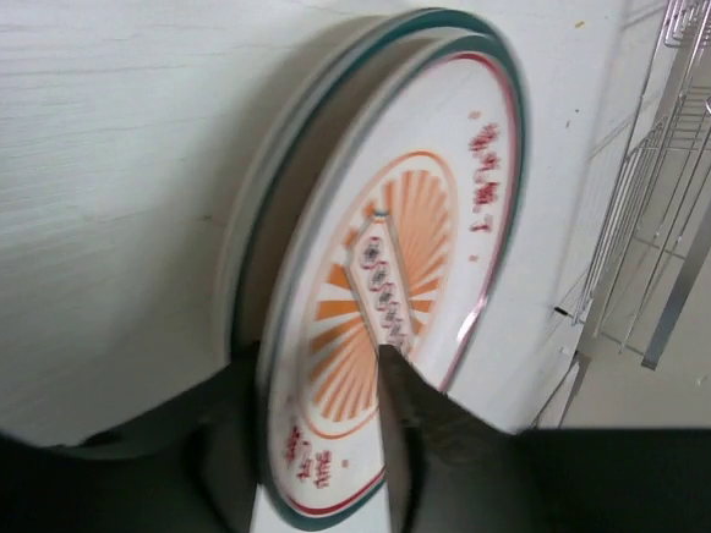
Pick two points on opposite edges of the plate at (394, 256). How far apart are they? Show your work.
Real size ≈ 16.6 cm
Edges: (288, 520), (482, 35)
Size in the image = √((482 − 288)² + (520 − 35)²) = 522 px
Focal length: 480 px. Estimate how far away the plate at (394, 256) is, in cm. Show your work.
Depth = focal length × real size / size in the image = 480 × 16.6 / 522 = 15.3 cm
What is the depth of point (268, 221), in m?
0.116
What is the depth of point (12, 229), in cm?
9.7
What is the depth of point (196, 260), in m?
0.137
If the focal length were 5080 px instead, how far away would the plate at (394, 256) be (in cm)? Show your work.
Depth = focal length × real size / size in the image = 5080 × 16.6 / 522 = 161.5 cm
